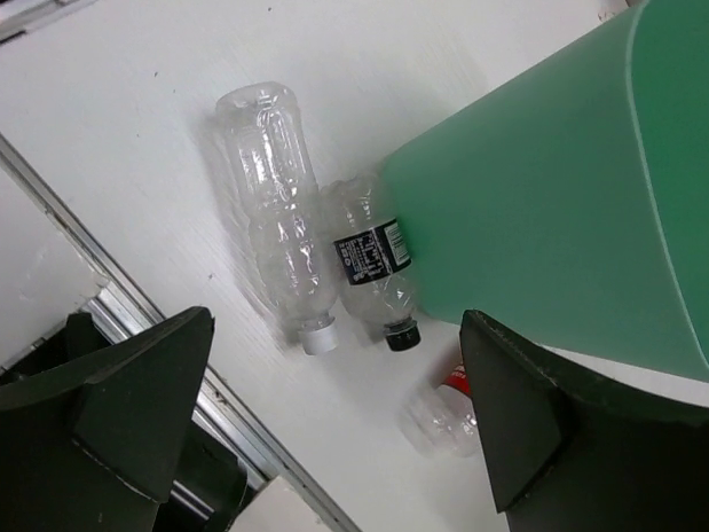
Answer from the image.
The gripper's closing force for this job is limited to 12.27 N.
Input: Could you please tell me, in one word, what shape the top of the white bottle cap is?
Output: Round
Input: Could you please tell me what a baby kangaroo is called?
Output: A joey
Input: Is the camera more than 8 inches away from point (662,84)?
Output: Yes.
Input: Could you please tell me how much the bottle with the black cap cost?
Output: I'm sorry, but the photo can't show what that bottle cost.
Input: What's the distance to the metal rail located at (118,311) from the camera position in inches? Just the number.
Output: 13.1
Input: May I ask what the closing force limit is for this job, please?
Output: 12.27 N
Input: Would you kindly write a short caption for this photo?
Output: Clear plastic bottles lie on a white surface beside a large green object, with dark gripper fingers in view.
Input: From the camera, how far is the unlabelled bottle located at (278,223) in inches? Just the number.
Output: 13.4
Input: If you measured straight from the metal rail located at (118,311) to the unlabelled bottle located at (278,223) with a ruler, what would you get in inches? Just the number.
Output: 5.4
